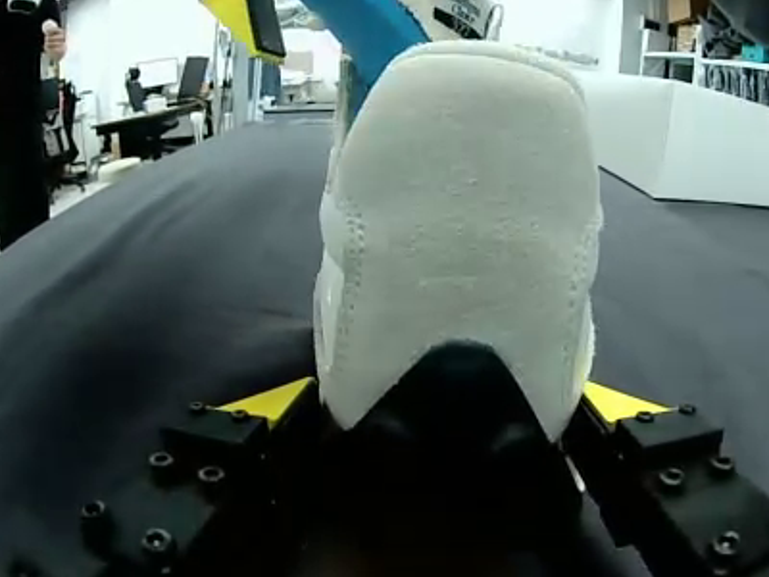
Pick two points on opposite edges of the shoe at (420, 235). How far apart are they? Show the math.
True size ≈ 5.5 cm
Edge pixels: (322, 229), (598, 246)
Apparent size = sqrt((598 - 322)^2 + (246 - 229)^2) = 277 px
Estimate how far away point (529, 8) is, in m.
4.24
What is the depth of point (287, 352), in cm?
15.8
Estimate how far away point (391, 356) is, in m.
0.08
